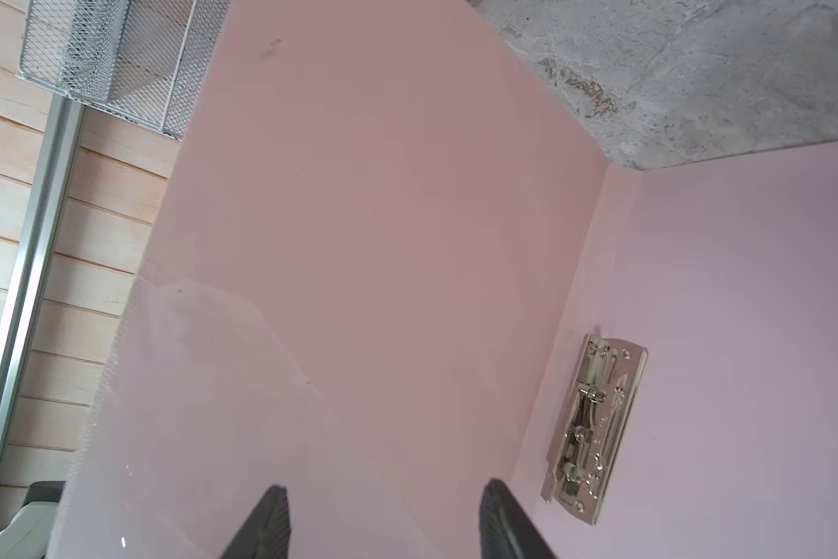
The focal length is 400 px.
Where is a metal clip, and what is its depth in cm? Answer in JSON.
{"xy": [601, 396], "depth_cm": 23.7}
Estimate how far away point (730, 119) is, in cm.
21.7
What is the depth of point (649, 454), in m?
0.207
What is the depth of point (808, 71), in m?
0.192
